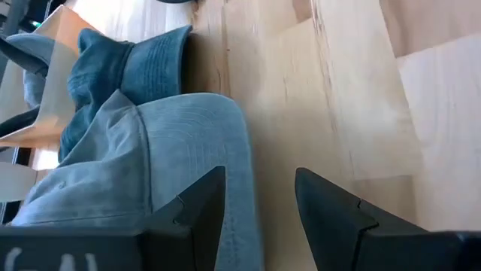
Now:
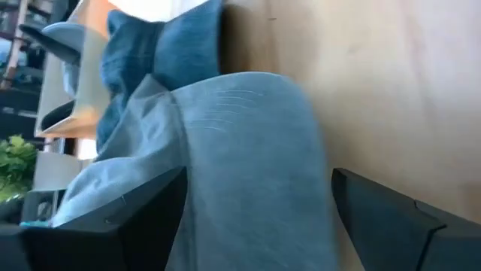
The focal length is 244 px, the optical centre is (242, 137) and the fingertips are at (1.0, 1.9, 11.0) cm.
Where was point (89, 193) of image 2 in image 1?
[55, 193]
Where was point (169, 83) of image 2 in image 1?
[135, 99]
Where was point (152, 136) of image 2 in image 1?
[118, 143]
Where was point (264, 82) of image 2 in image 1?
[216, 102]
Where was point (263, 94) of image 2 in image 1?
[212, 112]
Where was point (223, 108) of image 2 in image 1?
[182, 121]
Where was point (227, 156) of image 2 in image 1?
[182, 161]
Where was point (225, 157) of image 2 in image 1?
[180, 162]
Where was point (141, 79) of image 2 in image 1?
[111, 93]
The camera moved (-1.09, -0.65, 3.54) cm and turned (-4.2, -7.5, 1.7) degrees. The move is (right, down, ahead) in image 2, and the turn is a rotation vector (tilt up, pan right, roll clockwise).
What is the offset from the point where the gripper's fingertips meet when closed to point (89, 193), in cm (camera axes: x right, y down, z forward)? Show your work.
In image 1: (55, 193)
Lens distortion: small
Corrected for the turn = (55, 193) rotated by (4.2, 7.5, -1.7) degrees = (105, 175)
Shift in y = 175 - 193 = -18 px
Pixels from centre = 175 - 137 = 38 px
Depth = (focal length · move down - pixels from centre · move ahead) / shift = (244 · (-0.65) - 38 · 3.54) / (-18) = (-158.6 - 134.52) / (-18) = -293.12 / (-18) = 16.3 cm
Right of the camera = (x - centre x) · depth / focal length = (89 - 242) · 16.3 / 244 = -10.2 cm
Down from the camera = (y - centre y) · depth / focal length = (193 - 137) · 16.3 / 244 = 3.7 cm
Offset = (right, down, depth) - fingertips = (-10.2, 3.7, 16.3) - (1.0, 1.9, 11.0) = (-11.2, 1.8, 5.3) cm
Would closing now pinch that exact spot? no
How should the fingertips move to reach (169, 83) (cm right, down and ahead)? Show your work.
In image 1: (135, 99)
Lens distortion: small
Corrected for the turn = (135, 99) rotated by (4.2, 7.5, -1.7) degrees = (169, 85)
Shift in y = 85 - 83 = 2 px, too small to triangulate
Depth by eye ≈ 21.4 cm
Right of the camera = (x - centre x) · depth / focal length = (169 - 242) · 21.4 / 244 = -6.4 cm
Down from the camera = (y - centre y) · depth / focal length = (83 - 137) · 21.4 / 244 = -4.7 cm
Offset = (right, down, depth) - fingertips = (-6.4, -4.7, 21.4) - (1.0, 1.9, 11.0) = (-7.4, -6.6, 10.4) cm
Would closing now pinch that exact spot? no
